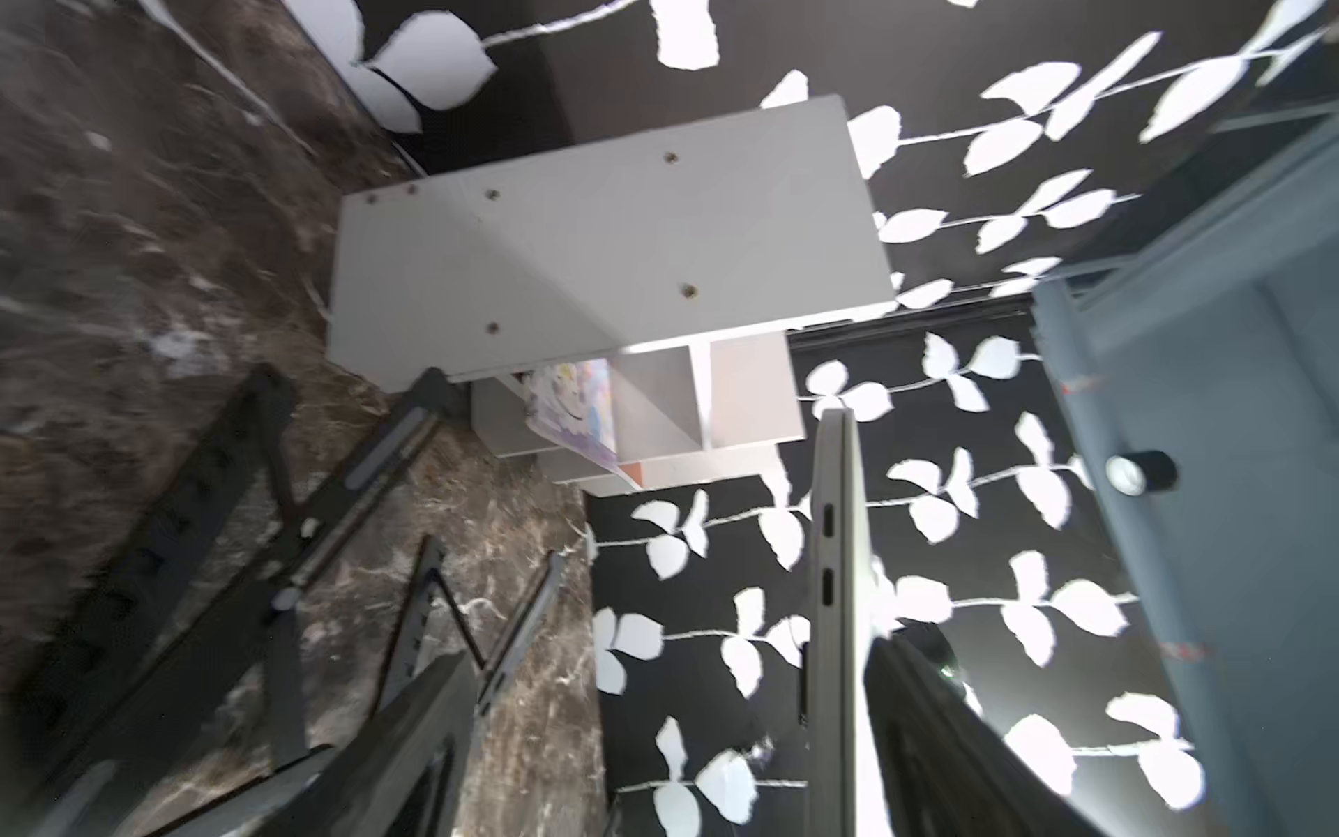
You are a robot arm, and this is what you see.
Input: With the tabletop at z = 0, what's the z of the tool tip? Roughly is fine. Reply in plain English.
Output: The tool tip's height over the tabletop is 0.22 m.
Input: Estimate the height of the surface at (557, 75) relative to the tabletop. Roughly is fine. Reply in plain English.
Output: Measured up from the tabletop, the surface at (557, 75) is at 0.15 m.
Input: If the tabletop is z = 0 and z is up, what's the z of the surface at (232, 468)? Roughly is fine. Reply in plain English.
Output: Measured up from the tabletop, the surface at (232, 468) is at 0.00 m.
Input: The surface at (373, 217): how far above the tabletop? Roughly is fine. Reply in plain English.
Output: Relative to the tabletop, the height of the surface at (373, 217) is 0.03 m.
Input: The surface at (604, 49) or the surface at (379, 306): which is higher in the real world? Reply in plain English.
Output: The one that's higher is the surface at (604, 49).
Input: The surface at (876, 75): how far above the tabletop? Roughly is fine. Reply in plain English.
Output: Measured up from the tabletop, the surface at (876, 75) is at 0.46 m.
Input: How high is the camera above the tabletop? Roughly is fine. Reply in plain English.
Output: The lens's height over the tabletop is 0.24 m.
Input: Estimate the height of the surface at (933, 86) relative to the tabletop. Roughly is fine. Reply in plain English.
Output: Measured up from the tabletop, the surface at (933, 86) is at 0.52 m.
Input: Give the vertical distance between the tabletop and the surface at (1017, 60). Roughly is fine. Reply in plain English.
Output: Measured up from the tabletop, the surface at (1017, 60) is at 0.60 m.
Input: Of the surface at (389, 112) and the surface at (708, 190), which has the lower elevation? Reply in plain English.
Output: The one that's lower is the surface at (389, 112).
